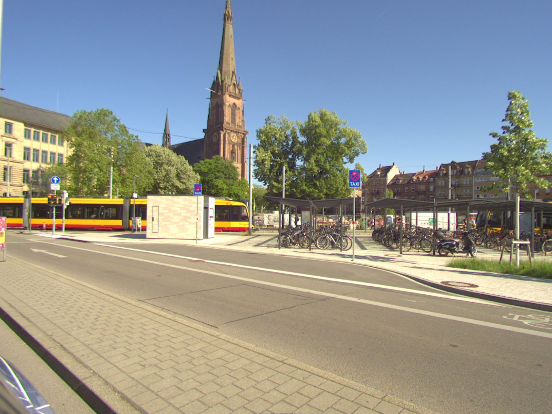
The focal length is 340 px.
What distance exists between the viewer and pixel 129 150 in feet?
207

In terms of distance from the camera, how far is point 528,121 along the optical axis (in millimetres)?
10986

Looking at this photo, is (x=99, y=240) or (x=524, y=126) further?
(x=99, y=240)

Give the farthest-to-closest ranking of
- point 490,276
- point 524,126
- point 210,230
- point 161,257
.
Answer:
1. point 210,230
2. point 161,257
3. point 524,126
4. point 490,276

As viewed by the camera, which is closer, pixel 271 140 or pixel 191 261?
pixel 191 261

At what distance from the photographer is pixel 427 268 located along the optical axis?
1074 cm

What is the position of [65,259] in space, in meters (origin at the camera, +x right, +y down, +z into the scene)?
(-7.28, 1.77, 12.17)

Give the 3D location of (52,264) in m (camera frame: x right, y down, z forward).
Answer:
(-6.82, 1.71, 10.75)

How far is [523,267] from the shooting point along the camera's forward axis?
406 inches

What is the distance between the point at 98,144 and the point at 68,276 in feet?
201

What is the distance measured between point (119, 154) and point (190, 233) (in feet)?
155

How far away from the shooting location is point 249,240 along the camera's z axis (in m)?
23.5

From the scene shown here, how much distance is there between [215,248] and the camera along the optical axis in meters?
16.8

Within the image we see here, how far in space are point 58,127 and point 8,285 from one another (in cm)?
8643

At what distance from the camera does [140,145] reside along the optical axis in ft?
223

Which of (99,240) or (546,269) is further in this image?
(99,240)

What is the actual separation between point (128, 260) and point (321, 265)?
6.83m

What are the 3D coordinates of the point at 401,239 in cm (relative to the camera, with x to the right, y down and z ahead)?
(592, 149, 1599)

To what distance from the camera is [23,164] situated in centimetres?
6917

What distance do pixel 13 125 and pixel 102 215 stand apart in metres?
46.2

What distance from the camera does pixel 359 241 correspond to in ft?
76.0

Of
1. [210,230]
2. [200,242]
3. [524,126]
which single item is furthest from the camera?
[210,230]

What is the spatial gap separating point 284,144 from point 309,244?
53.8 metres
